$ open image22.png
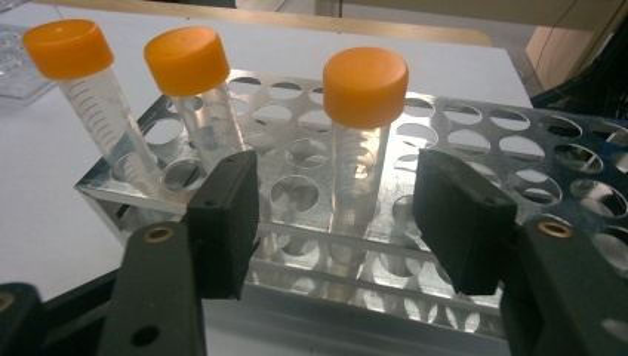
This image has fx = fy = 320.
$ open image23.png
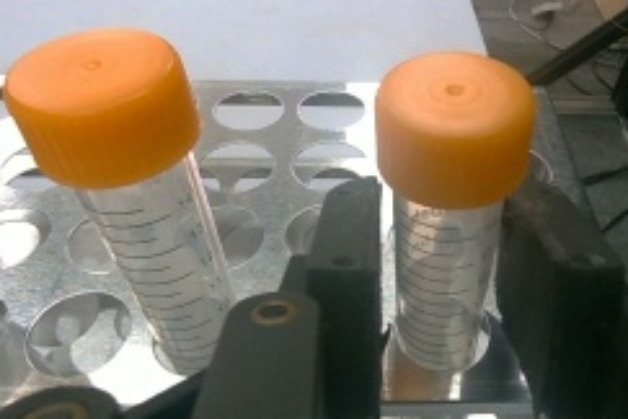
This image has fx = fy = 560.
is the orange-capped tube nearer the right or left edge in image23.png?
right
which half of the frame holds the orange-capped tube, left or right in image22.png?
left
